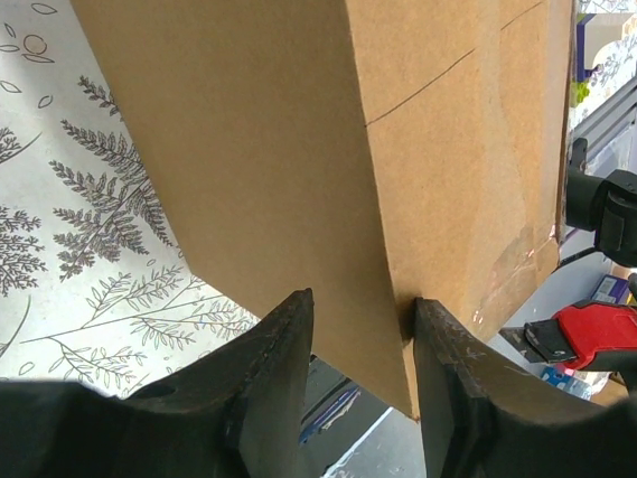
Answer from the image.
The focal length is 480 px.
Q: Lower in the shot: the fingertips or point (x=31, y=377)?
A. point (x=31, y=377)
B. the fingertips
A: A.
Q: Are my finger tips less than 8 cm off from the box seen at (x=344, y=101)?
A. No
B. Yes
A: B.
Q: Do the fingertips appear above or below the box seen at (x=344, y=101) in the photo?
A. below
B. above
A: A.
